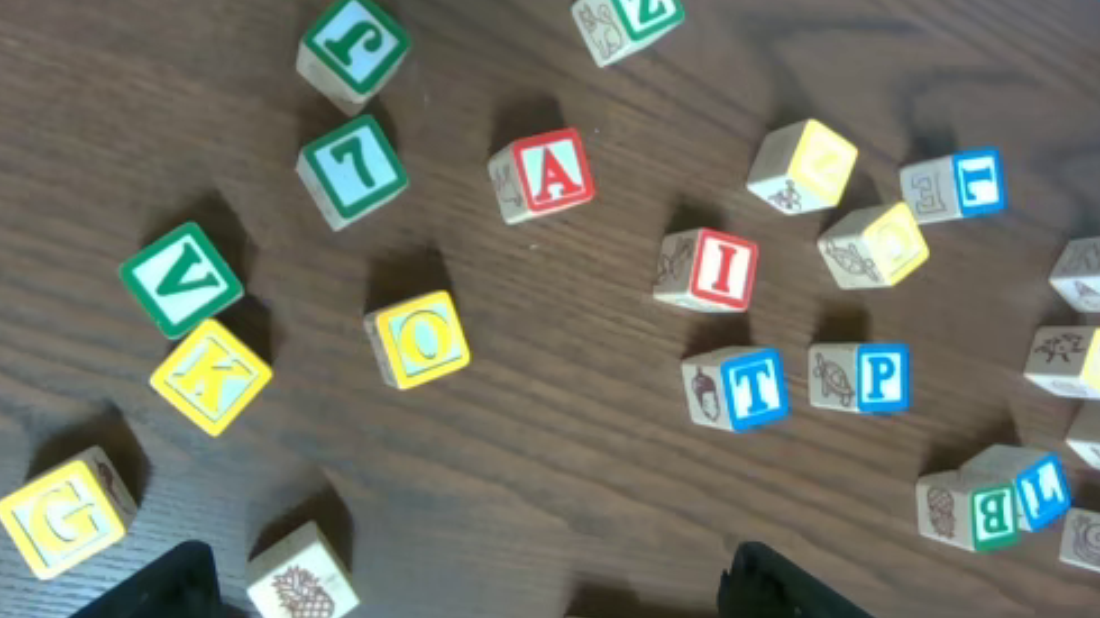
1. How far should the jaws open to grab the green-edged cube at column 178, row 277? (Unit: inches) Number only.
1.2
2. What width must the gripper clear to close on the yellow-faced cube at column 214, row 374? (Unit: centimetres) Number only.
3.0
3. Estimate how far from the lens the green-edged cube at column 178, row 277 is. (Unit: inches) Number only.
9.7
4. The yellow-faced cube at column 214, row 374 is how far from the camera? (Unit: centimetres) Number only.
24.9
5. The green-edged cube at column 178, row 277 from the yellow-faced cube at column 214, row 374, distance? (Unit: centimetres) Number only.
3.5
